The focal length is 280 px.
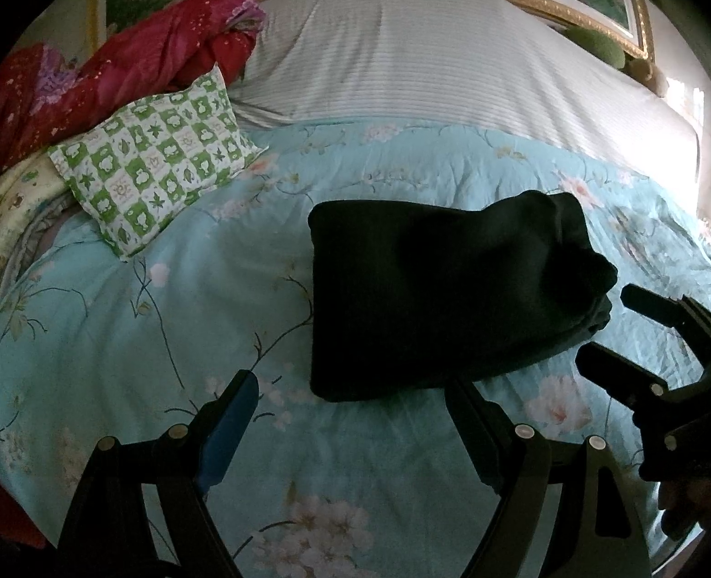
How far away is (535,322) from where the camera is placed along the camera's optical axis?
145 mm

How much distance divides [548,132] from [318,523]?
0.711m

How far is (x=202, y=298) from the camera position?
0.744ft

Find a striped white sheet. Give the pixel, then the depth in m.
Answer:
(448, 67), 0.396 m

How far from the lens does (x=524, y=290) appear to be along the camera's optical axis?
15.5 centimetres

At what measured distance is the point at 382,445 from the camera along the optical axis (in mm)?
139

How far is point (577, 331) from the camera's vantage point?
15.1cm

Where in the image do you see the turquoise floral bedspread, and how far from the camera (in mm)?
[173,310], 214 mm

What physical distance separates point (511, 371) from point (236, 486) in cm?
18.2

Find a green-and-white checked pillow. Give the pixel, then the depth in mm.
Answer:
(160, 159), 308 mm

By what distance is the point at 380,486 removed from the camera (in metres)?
0.121

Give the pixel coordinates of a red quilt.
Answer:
(128,67)

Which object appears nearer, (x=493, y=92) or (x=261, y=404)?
(x=261, y=404)

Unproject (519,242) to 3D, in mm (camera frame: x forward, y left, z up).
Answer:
(173, -116, 34)

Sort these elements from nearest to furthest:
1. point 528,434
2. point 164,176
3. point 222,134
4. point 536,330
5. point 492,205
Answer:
point 528,434 → point 536,330 → point 492,205 → point 164,176 → point 222,134

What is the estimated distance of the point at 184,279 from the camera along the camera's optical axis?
0.783 feet

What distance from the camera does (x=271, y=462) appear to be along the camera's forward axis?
0.132m

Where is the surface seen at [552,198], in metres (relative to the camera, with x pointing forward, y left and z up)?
(0.184, -0.163, 0.076)

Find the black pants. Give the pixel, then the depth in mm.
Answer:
[443,291], 159 mm

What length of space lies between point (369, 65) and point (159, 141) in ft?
1.307

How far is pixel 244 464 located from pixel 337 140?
0.504 meters

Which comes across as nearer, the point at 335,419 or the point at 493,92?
the point at 335,419
